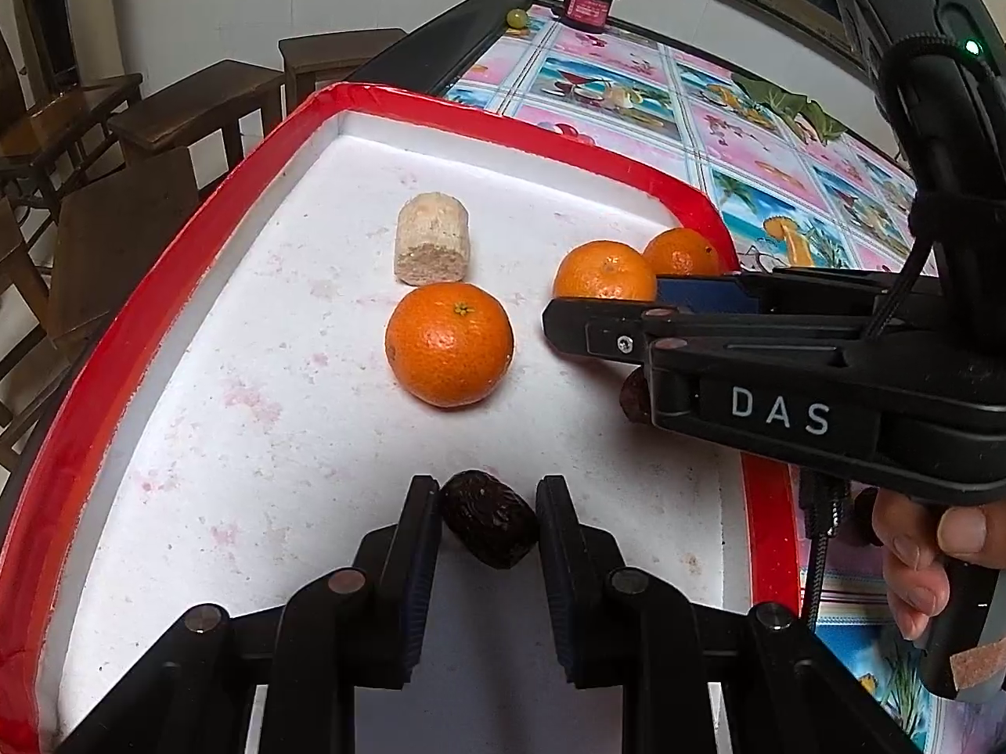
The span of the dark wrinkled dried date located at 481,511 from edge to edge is 0.7 in.
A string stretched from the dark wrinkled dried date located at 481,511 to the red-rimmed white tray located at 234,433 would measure 3.0 in.
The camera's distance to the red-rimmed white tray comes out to 5.1 in.
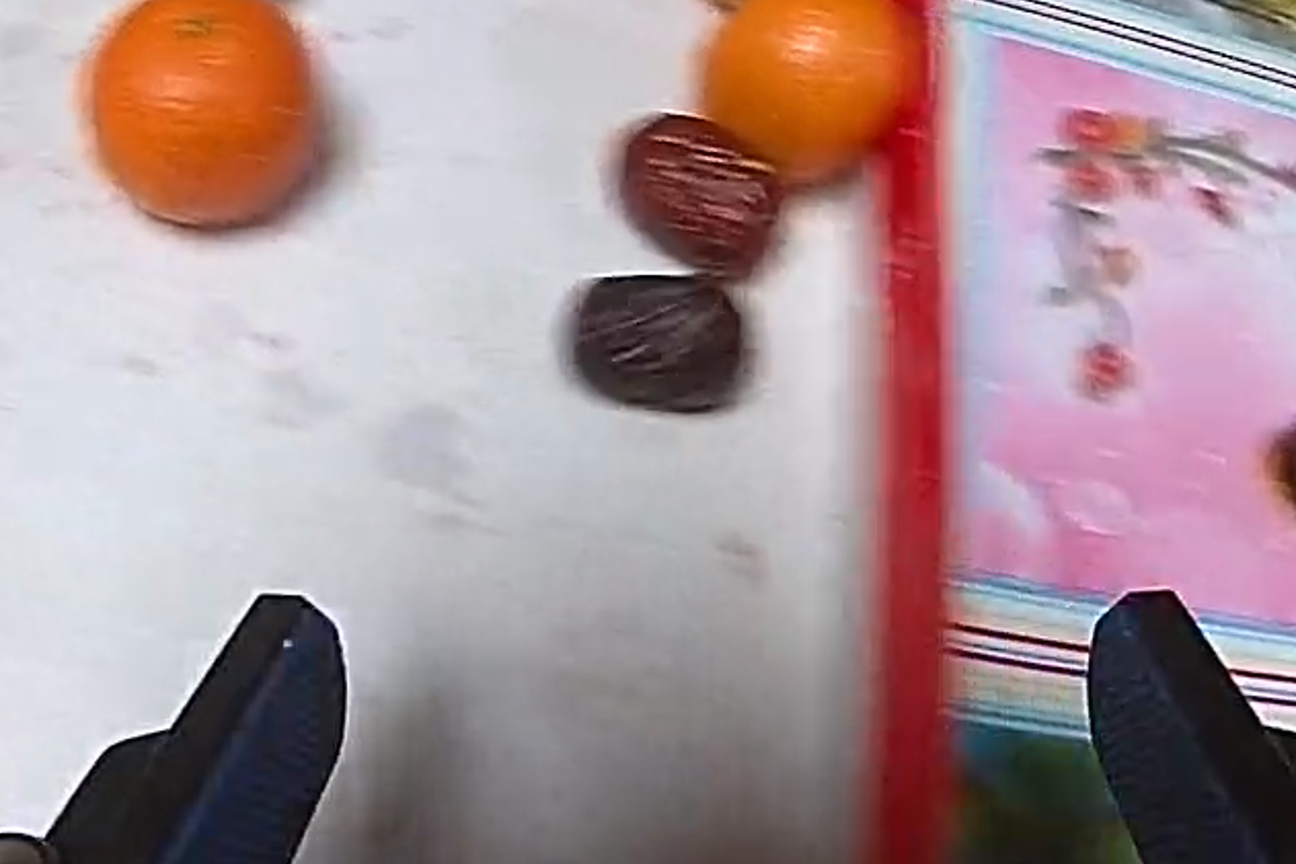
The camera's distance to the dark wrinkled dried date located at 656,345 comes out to 7.0 in.
